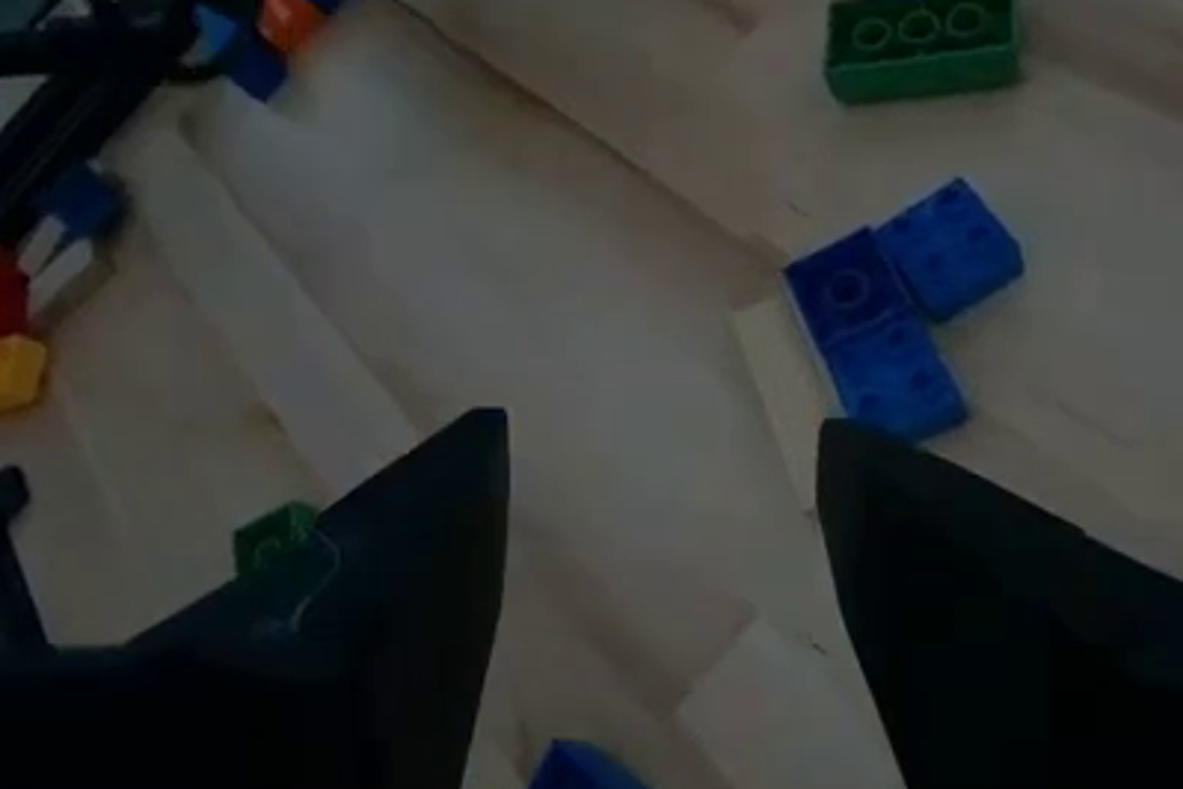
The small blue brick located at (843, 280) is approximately thirty millimetres in width.
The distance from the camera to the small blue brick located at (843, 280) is three hundred nine millimetres.
